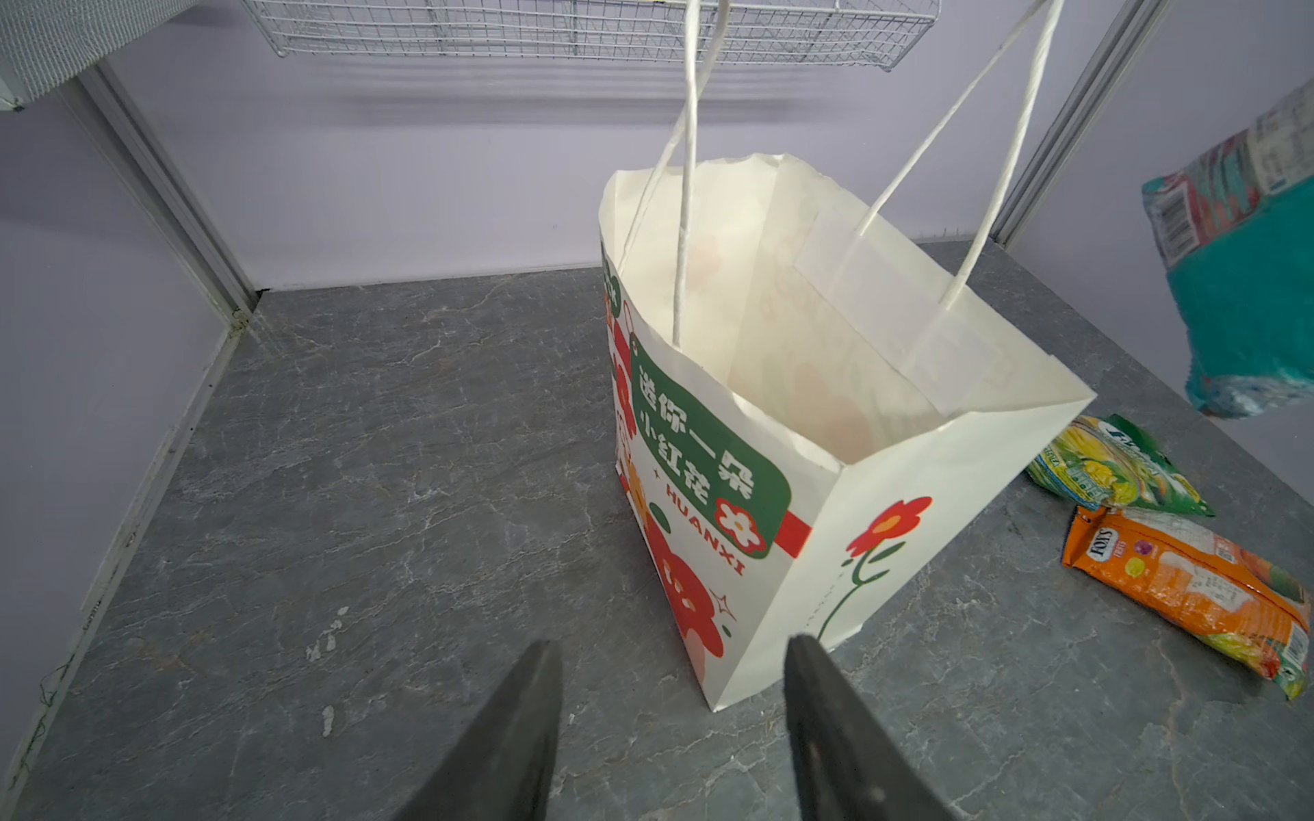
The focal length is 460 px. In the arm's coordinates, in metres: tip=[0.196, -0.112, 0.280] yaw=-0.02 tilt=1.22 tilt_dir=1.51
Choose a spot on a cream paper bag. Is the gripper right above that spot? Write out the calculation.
Cream paper bag: pixel (846, 406)
Spot straight below the gripper: (622, 804)
Offset right in the picture ≈ 0.124 m
Offset up in the picture ≈ 0.165 m
Picture right, in the arm's axes = (cos(yaw), sin(yaw)) = (cos(-0.02), sin(-0.02)) = (1.000, -0.020)
Picture up, in the arm's axes = (-sin(yaw), cos(yaw)) = (0.020, 1.000)
Move = offset right × picture right + offset up × picture up = 0.124 × (1.000, -0.020) + 0.165 × (0.020, 1.000) = (0.127, 0.163) m
Target = tip + move = (0.196, -0.112) + (0.127, 0.163) = (0.323, 0.051) m
Distance to move = √(0.127² + 0.163²) = 0.207 m
Lined up (within 0.02 m)? 0.207 ≥ 0.02, so no
